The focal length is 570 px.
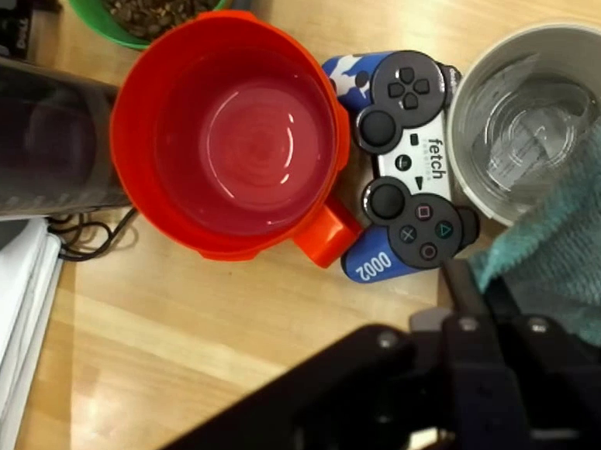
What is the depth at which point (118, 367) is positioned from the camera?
0.465m

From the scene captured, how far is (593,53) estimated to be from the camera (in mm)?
263

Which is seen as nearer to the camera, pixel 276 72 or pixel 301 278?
pixel 276 72

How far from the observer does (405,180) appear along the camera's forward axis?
1.131 ft

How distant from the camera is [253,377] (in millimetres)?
433

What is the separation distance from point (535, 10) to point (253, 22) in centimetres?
18.4

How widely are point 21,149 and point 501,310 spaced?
0.267m

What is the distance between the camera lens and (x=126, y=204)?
1.437 ft

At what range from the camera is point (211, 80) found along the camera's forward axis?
0.392 metres

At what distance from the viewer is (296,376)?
107mm

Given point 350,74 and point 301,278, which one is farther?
point 301,278

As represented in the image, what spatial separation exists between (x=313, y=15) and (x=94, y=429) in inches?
14.30

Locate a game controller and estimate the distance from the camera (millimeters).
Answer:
[414,162], 343 millimeters

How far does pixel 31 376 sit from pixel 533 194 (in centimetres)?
41.2

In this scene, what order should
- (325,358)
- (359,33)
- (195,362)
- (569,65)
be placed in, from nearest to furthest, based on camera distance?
1. (325,358)
2. (569,65)
3. (359,33)
4. (195,362)

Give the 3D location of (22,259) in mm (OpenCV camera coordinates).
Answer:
(-204, 26, 451)

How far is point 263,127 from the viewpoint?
15.86 inches

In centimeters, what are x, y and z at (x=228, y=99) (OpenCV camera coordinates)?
(-4.9, -8.7, 40.6)
